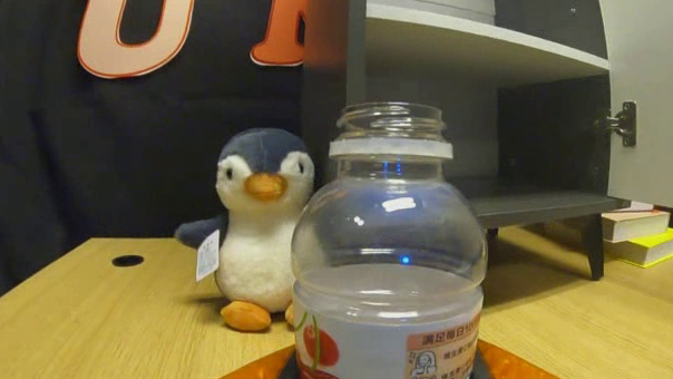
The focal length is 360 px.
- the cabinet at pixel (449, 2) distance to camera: 20.8 inches
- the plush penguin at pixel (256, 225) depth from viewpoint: 13.6 inches
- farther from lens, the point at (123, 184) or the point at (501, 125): The point at (123, 184)
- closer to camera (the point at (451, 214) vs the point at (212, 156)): The point at (451, 214)
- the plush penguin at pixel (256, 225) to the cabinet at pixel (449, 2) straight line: 20.9 inches
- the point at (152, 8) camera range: 22.6 inches
